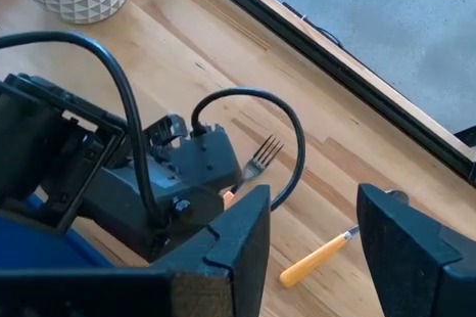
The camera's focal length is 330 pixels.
### Quick one: lateral offset from the jaws to the fork at pixel (272, 145)?
[1] right by 30 millimeters
[2] left by 30 millimeters
[2] left by 30 millimeters

### How much farther forward along the tool axis is the fork at pixel (272, 145) than the fingertips?
[1] 324 millimeters
[2] 546 millimeters
[3] 1546 millimeters
[4] 918 millimeters
[1] 324 millimeters

